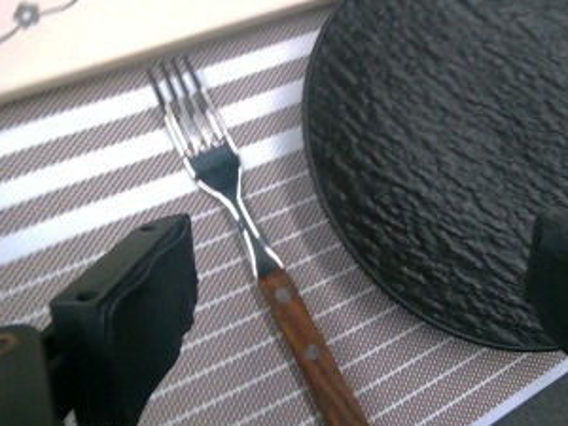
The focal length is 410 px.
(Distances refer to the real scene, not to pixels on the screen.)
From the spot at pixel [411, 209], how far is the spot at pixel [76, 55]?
172 mm

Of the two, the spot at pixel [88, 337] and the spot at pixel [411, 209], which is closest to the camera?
the spot at pixel [88, 337]

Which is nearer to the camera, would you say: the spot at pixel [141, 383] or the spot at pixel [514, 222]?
the spot at pixel [141, 383]

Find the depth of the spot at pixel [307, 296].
192 mm

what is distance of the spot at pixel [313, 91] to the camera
185 mm

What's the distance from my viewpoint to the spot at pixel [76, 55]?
199 mm

